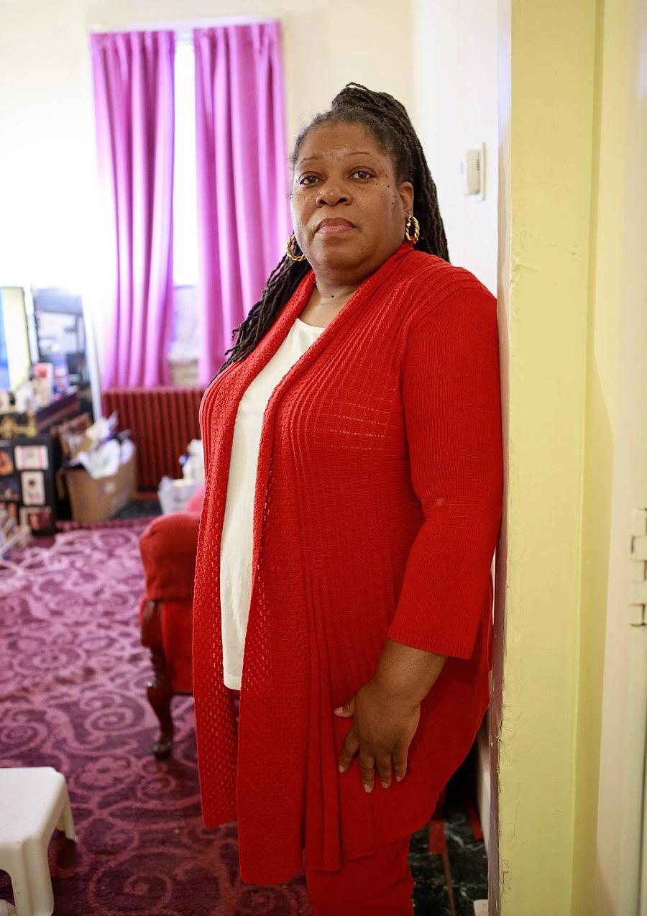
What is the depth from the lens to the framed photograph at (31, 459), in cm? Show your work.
Edge pixels: (14, 457), (48, 457)
True span parallel to the image plane ≈ 18.2 cm
Span in pixels = 48 - 14 = 34 px
Focal length ≈ 790 px
Depth = focal length × true span / span in pixels = 790 × 18.2 / 34 = 422.9 cm
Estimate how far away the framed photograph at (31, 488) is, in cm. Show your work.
Edge pixels: (33, 470), (33, 506)
True span parallel to the image plane ≈ 18.9 cm
Span in pixels = 506 - 470 = 36 px
Depth = focal length × true span / span in pixels = 790 × 18.9 / 36 = 414.7 cm
